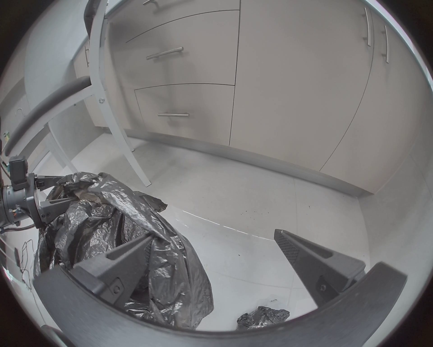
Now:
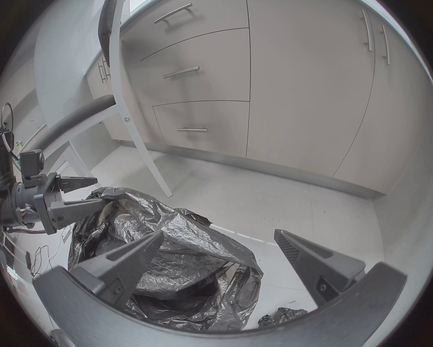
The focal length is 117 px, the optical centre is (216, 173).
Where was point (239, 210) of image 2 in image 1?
[220, 202]
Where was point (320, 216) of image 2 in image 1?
[304, 210]
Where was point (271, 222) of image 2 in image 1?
[253, 215]
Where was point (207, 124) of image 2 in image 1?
[189, 109]
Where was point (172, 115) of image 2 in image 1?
[153, 99]
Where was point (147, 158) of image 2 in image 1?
[122, 144]
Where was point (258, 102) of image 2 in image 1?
[244, 87]
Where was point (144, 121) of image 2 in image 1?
[126, 106]
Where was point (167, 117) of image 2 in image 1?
[149, 102]
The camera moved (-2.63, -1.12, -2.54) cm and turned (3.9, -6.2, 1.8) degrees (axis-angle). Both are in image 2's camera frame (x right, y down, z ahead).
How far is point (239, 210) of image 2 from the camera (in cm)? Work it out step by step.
In image 1: (220, 202)
Lens distortion: small
With the camera's turn undone = (220, 202) rotated by (-3.9, 6.2, -1.8) degrees = (234, 211)
Shift in x = 234 − 239 = -5 px, too small to triangulate
Depth ≈ 43.2 cm
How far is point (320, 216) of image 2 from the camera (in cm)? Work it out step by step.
In image 1: (304, 210)
Lens distortion: too large to triangulate
Depth ≈ 36.3 cm
